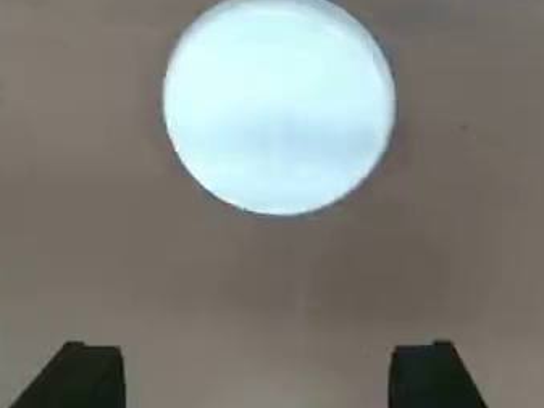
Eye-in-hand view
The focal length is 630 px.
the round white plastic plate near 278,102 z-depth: 46.4 cm
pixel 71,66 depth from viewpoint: 50.1 cm
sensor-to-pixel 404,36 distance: 45.8 cm
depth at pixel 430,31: 45.5 cm
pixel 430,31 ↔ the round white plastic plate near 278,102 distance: 12.6 cm
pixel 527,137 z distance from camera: 48.3 cm
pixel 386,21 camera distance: 45.6 cm
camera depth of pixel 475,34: 45.2 cm
